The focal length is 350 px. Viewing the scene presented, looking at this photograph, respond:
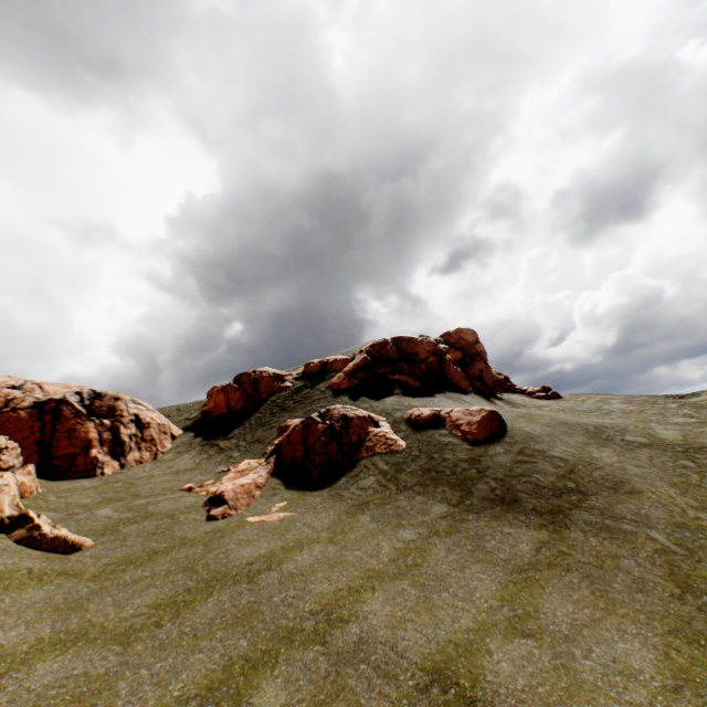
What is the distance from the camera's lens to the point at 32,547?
1113 cm

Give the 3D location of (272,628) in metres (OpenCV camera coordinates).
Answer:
(-1.86, 6.30, 8.11)

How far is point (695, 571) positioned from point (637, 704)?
5.06m

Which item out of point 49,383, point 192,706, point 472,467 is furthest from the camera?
point 49,383

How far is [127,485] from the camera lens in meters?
18.3

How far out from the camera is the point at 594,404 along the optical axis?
31953mm

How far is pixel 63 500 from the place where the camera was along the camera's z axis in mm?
15852

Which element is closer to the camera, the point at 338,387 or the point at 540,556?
the point at 540,556

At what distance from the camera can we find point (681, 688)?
6.23 m

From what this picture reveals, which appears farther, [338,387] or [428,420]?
[338,387]

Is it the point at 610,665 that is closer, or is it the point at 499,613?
the point at 610,665

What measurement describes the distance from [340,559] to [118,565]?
22.3 feet

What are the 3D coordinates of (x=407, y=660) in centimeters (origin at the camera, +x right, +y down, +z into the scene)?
(105, 602, 694)

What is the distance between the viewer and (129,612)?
871cm

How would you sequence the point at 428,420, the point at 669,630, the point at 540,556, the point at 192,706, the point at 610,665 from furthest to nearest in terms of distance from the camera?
1. the point at 428,420
2. the point at 540,556
3. the point at 669,630
4. the point at 610,665
5. the point at 192,706

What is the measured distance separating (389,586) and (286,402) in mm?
19247

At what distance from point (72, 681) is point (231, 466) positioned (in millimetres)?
13537

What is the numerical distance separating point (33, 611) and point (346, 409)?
46.6 feet

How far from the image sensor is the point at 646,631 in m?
7.60

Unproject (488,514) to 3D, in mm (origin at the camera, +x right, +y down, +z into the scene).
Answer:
(4821, 5726, 12594)

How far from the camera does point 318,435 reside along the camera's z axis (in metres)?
18.9

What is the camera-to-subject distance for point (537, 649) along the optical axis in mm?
7176

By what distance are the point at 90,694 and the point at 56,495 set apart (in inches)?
529
